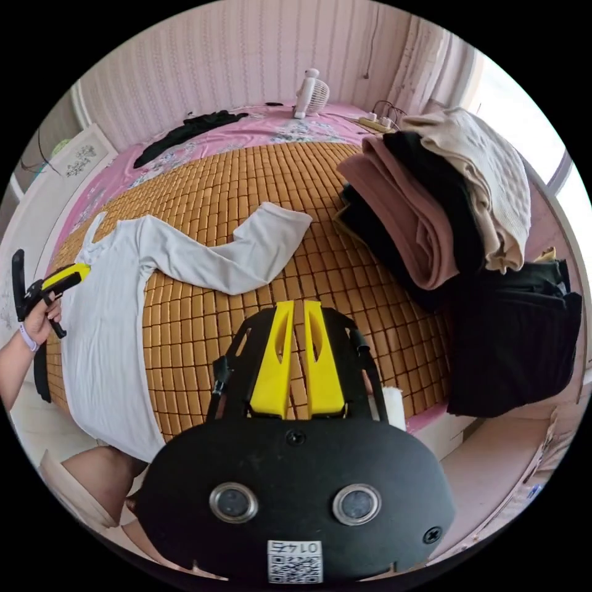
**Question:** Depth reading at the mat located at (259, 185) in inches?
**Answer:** 16.3

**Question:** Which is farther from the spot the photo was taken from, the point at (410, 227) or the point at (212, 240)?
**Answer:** point at (212, 240)

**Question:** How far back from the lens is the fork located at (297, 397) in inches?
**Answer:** not in the image

